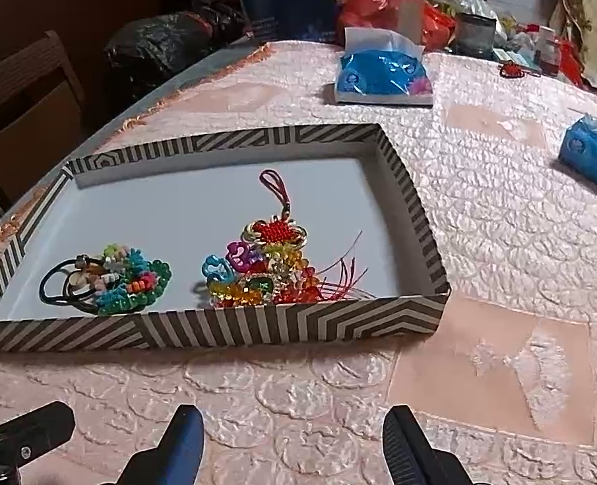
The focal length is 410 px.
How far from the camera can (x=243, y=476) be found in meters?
0.176

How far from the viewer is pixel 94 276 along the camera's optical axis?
28.7 centimetres

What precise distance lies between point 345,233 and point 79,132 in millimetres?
846

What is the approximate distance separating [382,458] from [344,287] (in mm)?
118

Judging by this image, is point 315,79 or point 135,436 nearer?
point 135,436

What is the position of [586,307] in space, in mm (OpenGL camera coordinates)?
(216, -38, -247)

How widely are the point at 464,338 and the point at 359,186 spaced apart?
17.5cm

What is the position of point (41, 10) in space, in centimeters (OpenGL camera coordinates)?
(-67.4, 67.2, -81.6)

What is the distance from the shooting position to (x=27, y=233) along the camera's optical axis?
1.014ft

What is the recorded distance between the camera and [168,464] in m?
0.081

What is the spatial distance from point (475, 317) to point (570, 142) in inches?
11.71

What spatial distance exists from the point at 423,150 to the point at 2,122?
0.842m

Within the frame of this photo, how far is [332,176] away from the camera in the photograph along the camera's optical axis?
37.6cm

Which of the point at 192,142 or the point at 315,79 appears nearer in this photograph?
the point at 192,142

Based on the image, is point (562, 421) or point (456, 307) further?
point (456, 307)

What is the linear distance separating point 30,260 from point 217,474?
26.0 centimetres

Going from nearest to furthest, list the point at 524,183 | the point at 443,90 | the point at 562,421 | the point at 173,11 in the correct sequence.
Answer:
the point at 562,421 < the point at 524,183 < the point at 443,90 < the point at 173,11

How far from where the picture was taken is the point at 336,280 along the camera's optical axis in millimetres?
275

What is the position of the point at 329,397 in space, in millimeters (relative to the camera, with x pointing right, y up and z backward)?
(17, -83, -209)

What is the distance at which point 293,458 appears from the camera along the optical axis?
18.2 centimetres

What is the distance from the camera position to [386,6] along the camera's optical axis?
0.684m

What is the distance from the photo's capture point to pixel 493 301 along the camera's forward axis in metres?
0.255

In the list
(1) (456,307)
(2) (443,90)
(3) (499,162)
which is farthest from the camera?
(2) (443,90)
